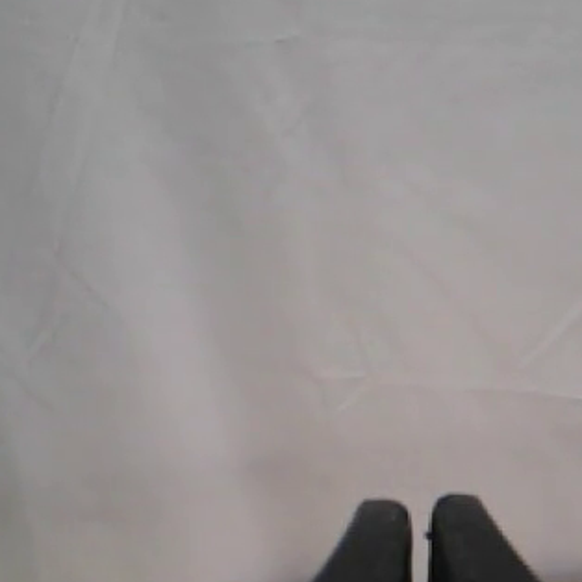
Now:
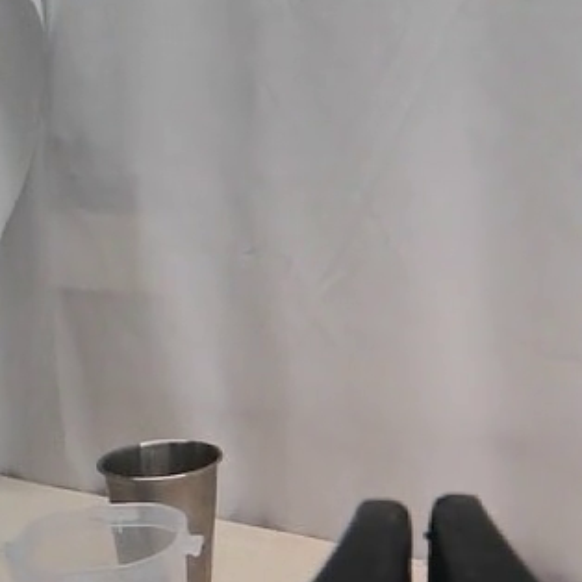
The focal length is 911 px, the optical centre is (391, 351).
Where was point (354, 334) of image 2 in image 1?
[76, 394]
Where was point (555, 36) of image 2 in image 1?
[215, 64]
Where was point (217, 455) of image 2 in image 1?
out of view
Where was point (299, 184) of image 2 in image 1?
out of view
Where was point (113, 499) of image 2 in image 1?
out of view
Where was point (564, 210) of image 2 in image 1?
[261, 231]
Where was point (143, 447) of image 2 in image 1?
out of view
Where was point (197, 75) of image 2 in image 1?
out of view
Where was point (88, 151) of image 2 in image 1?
out of view
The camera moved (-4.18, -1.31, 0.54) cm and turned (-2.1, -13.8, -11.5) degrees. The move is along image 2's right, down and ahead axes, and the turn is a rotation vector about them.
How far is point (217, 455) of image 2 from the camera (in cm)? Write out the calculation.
Match in image 1: out of view, so can't triangulate
Depth ≈ 70.4 cm
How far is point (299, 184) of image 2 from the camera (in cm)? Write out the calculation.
Match in image 1: out of view, so can't triangulate
Depth ≈ 81.7 cm
